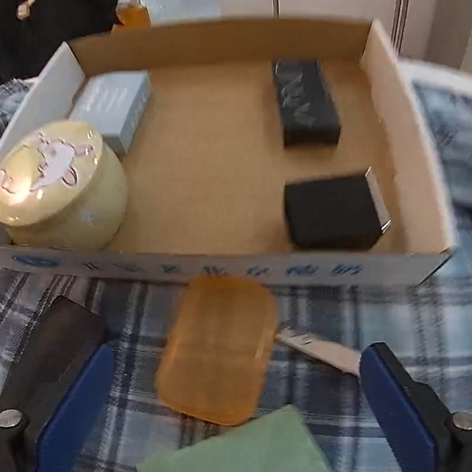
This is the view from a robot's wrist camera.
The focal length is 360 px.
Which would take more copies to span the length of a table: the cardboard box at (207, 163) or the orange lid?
the orange lid
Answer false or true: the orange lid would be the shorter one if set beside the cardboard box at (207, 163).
true
